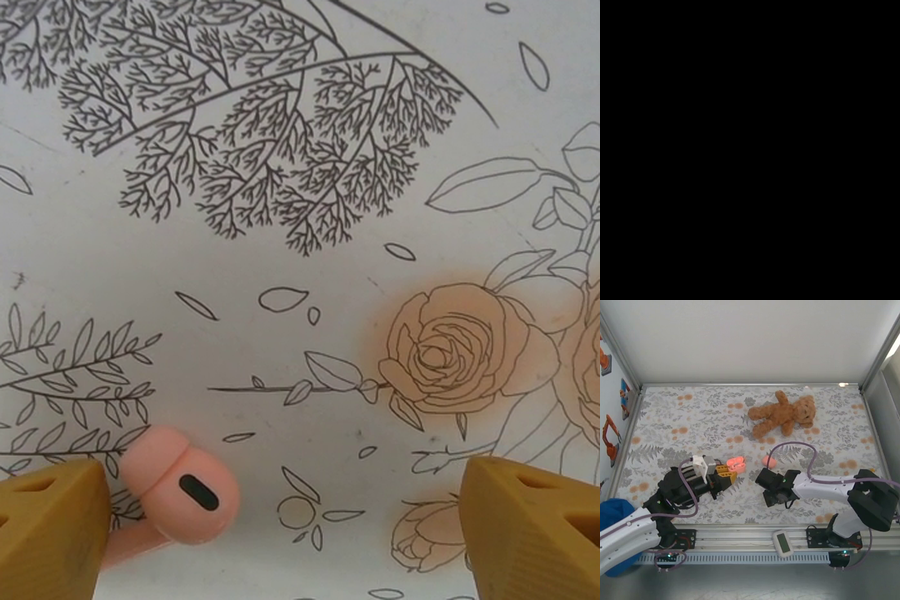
How far is the spot at [486, 138] to the earbud at [179, 487], in meters? Just the number. 0.079
What depth would a depth sensor at the camera report for the earbud at [179, 487], in meters? Just the number. 0.086
Is the camera more than 0.06 m away from the spot at [590, 496]? yes
